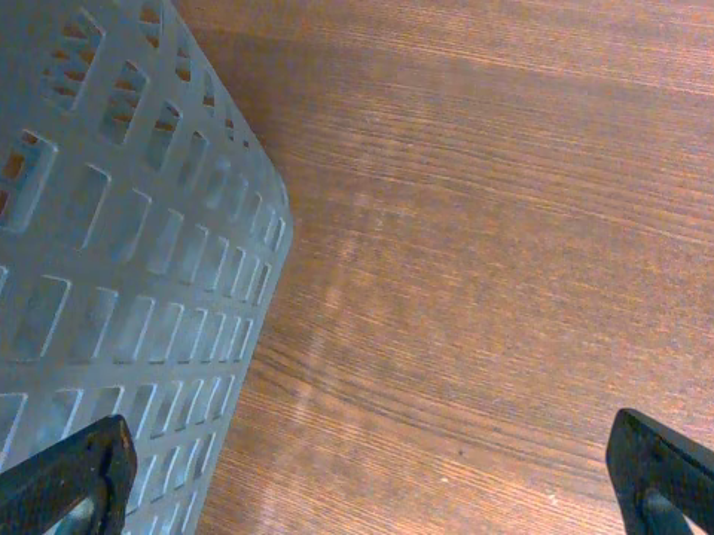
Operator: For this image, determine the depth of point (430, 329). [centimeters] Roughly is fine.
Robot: Around 33 cm.
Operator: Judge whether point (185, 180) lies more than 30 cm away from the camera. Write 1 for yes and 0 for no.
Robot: 0
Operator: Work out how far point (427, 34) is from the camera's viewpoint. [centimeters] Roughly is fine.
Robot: Around 38 cm.
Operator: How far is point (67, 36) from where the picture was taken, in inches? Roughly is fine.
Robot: Around 5 in.
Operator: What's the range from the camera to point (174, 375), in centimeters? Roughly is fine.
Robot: Around 23 cm.
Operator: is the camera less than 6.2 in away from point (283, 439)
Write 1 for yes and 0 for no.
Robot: 0
